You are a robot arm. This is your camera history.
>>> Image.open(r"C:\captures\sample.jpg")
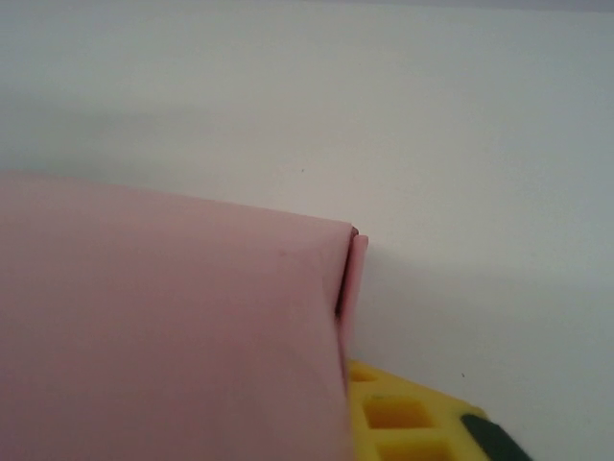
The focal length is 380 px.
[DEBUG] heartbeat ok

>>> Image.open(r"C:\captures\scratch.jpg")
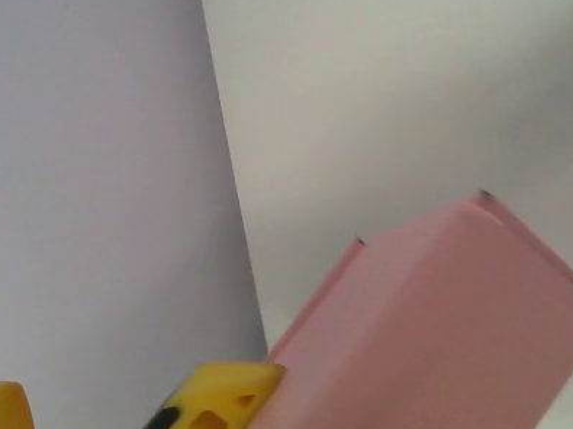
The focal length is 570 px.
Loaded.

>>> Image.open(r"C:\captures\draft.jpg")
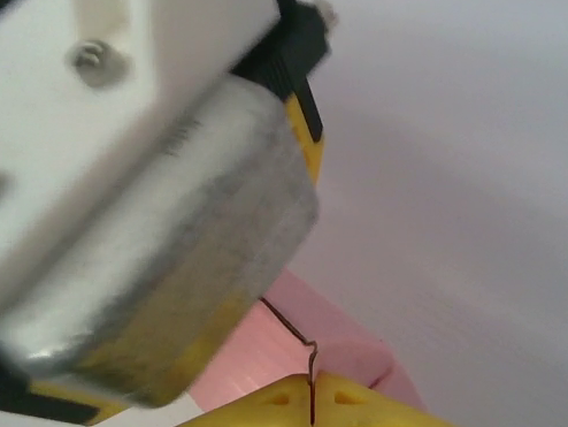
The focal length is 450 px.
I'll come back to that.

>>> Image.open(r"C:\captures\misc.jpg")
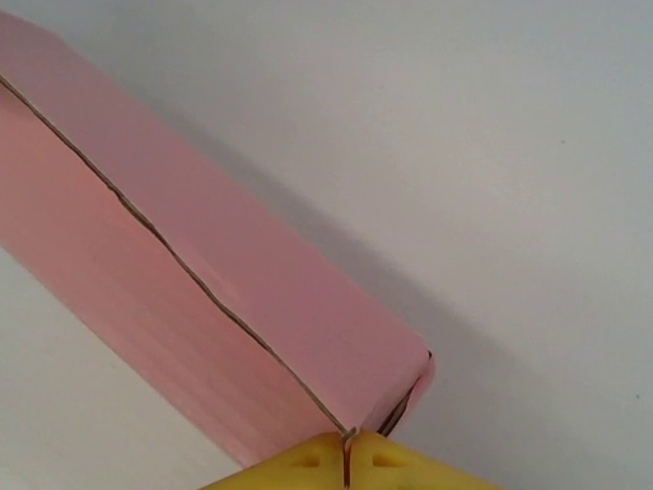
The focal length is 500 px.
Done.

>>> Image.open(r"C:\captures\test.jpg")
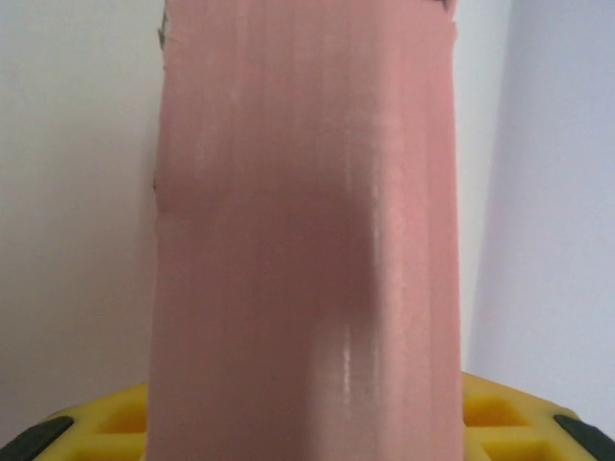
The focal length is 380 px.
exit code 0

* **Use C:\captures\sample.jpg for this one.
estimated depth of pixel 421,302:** 16.2 cm
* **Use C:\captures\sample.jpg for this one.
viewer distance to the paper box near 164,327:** 13.1 cm
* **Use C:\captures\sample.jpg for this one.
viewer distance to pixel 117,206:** 20.3 cm
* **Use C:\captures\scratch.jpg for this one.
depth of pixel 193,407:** 19.2 cm
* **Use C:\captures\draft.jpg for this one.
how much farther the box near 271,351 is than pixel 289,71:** 4.9 cm
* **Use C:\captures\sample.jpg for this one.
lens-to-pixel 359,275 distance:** 17.1 cm
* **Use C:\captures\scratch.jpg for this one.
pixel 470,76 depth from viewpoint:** 27.3 cm
